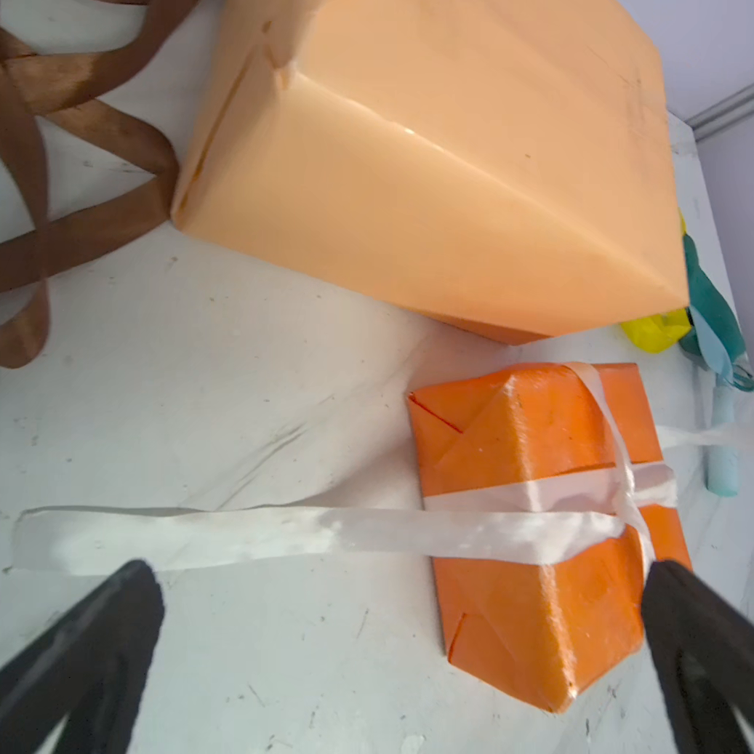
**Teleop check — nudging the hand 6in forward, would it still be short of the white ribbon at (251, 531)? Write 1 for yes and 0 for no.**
0

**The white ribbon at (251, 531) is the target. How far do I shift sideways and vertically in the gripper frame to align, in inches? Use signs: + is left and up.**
+2.8, -3.8

